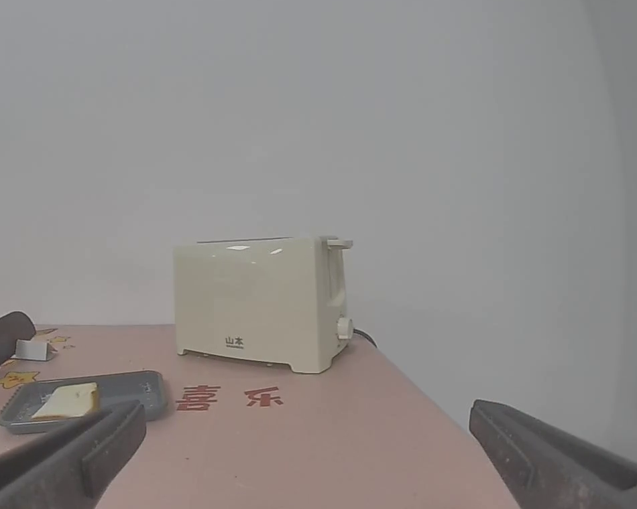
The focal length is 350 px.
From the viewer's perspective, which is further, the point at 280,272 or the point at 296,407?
the point at 280,272

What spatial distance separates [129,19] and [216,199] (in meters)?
0.477

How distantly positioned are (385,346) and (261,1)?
80.9 centimetres

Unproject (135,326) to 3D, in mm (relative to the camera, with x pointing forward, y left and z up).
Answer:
(624, 357, -144)

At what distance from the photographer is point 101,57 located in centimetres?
61.6

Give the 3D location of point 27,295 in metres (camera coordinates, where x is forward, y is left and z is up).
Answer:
(0.611, 0.628, -0.095)

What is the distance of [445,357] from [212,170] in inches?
25.16

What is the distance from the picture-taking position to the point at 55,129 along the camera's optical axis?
61.0cm

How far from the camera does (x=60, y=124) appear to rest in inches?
24.05

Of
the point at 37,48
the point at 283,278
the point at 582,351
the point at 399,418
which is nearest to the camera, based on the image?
the point at 399,418

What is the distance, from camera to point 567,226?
774 mm

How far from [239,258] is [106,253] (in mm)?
399

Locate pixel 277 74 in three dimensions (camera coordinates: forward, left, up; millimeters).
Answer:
(670, 84, 378)

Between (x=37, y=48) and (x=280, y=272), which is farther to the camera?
(x=37, y=48)

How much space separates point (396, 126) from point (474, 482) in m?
0.668

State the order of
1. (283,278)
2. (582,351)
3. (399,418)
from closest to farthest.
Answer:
(399,418) → (283,278) → (582,351)

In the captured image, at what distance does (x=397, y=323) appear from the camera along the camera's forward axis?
72.2 cm

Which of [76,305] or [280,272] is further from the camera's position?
[76,305]

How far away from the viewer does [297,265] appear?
0.394 m

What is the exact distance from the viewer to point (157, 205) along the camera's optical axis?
0.647 meters

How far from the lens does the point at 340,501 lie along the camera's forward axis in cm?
18.9

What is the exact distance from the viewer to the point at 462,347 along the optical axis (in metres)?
0.746

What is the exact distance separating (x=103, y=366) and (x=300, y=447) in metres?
0.309
